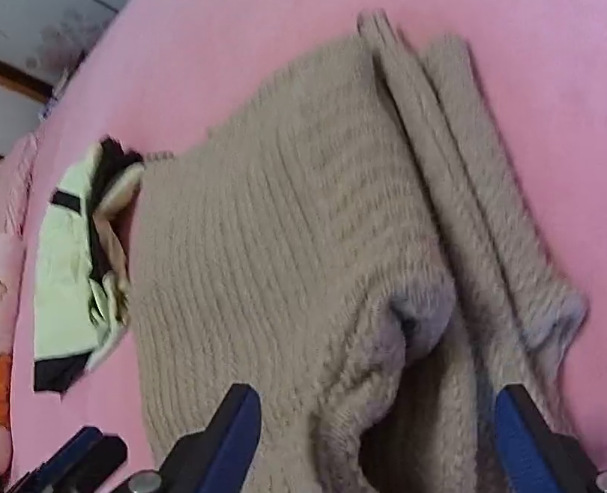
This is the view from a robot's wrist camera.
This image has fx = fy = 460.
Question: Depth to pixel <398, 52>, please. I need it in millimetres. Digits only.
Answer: 249

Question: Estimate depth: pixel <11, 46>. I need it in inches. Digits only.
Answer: 70.2

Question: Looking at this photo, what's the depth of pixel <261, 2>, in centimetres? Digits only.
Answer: 46.6

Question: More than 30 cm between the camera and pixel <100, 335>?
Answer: Yes.

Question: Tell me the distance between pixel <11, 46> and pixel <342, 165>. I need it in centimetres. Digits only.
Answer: 237.7

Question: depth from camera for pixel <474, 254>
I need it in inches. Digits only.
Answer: 7.1

